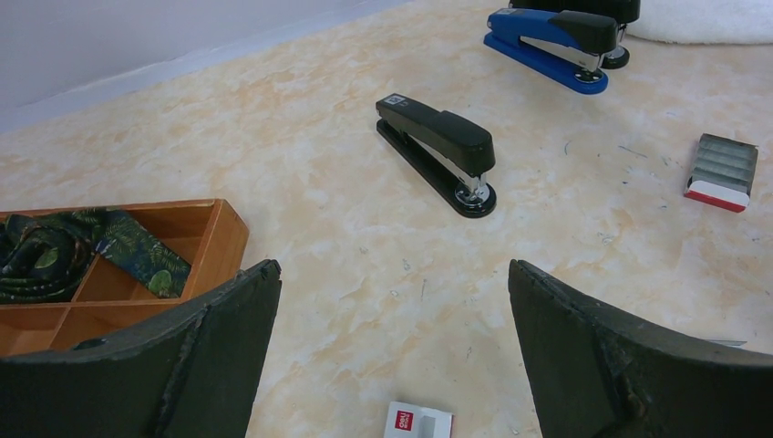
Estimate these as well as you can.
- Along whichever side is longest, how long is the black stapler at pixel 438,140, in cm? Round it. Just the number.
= 13
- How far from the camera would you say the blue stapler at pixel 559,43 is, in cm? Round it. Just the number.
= 39
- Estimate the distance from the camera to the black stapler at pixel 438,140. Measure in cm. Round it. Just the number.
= 31
